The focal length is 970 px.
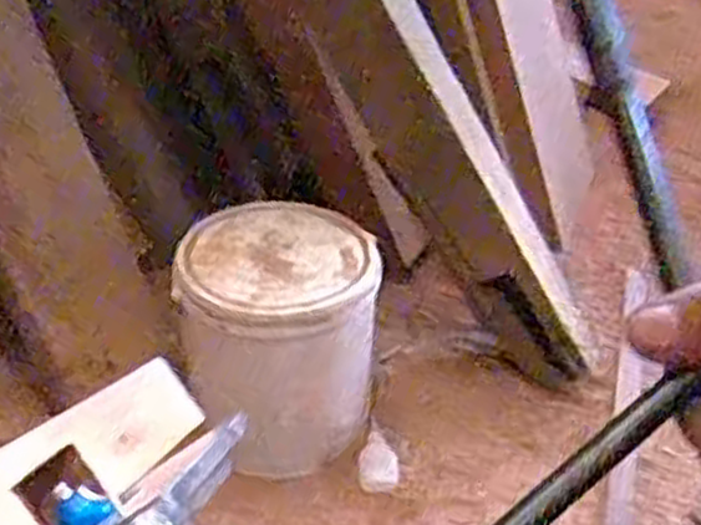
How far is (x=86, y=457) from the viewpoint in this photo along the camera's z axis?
0.285m

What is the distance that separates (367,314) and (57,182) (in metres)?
0.329

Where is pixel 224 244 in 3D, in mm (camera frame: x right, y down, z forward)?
(-115, -16, 880)

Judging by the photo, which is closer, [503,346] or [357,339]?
[357,339]

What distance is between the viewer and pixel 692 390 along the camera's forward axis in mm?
266

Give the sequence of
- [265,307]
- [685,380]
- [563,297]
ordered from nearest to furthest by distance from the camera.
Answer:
[685,380] → [265,307] → [563,297]

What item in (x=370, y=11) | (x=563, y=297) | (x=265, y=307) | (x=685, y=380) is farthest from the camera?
(x=563, y=297)

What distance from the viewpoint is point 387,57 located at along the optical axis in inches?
35.90

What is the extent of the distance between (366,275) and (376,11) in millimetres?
243

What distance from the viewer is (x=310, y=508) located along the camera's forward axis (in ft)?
2.873

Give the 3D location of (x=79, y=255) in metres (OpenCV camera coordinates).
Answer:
(-0.263, -0.007, 0.932)

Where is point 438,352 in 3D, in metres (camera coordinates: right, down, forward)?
(0.100, 0.102, 1.094)

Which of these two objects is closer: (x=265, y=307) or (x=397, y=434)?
(x=265, y=307)

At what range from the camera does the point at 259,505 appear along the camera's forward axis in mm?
865

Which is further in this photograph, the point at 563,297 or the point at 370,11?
the point at 563,297

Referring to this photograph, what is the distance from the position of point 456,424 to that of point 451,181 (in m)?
0.244

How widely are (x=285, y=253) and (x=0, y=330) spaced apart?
0.302 meters

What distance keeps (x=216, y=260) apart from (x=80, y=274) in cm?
16.5

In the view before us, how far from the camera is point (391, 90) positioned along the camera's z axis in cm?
93.7

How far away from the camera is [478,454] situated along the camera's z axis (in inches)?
37.61

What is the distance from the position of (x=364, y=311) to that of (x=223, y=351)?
16.1 cm

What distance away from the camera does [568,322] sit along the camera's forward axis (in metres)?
1.002

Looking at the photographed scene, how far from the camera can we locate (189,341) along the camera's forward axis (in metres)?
0.941
